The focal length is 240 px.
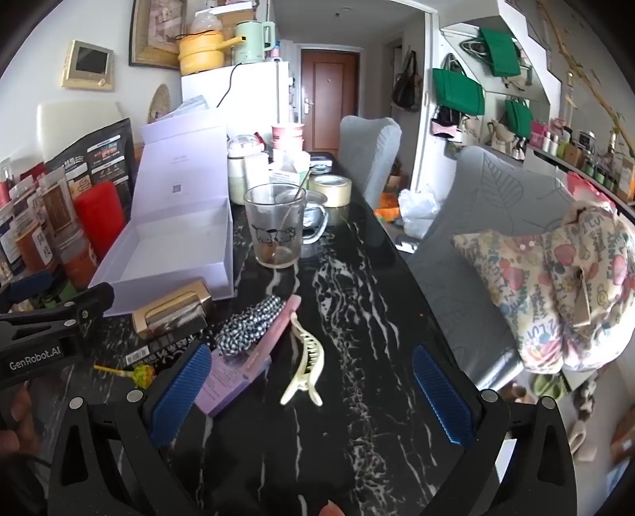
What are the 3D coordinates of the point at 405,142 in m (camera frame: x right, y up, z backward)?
(0.888, 1.228, -1.988)

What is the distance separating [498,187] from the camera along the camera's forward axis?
367mm

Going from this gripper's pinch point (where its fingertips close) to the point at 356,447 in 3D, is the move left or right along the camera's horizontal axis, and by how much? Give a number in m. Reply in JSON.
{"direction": "right", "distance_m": 0.038}

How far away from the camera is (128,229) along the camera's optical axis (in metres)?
0.379

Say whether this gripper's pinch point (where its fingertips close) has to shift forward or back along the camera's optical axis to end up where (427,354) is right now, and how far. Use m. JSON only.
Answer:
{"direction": "back", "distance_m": 0.038}

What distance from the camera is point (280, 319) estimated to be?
26.1 cm

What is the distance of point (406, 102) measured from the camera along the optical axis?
1.643 m

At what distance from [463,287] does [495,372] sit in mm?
177

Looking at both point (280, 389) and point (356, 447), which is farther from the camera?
point (280, 389)

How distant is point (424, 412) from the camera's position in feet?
0.633

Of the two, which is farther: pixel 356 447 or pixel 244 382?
pixel 244 382

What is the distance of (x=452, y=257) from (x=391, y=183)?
1.859 metres

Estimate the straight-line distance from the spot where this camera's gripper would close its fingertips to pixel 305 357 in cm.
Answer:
11.0

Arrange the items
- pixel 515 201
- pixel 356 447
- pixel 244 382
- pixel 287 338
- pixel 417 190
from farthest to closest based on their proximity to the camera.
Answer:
pixel 417 190, pixel 515 201, pixel 287 338, pixel 244 382, pixel 356 447

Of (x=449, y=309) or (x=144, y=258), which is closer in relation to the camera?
(x=144, y=258)

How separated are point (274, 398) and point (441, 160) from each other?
2.163 meters

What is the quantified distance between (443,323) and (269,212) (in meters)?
0.379

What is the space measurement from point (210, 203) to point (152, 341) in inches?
11.93

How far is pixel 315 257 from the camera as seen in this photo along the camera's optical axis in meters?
0.391

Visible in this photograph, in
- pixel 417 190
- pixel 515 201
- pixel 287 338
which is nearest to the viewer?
pixel 287 338

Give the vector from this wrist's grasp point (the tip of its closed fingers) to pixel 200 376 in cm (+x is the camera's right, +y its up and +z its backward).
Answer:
(-5.0, -0.9, 3.7)

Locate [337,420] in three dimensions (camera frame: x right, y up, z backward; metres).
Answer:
(0.023, -0.137, -0.193)

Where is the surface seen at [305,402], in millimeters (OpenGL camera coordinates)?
(-6, -125, -208)

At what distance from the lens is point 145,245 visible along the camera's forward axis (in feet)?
1.358

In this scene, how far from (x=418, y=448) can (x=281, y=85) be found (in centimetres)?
123.4

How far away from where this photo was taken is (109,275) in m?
0.300

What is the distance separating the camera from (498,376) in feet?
0.935
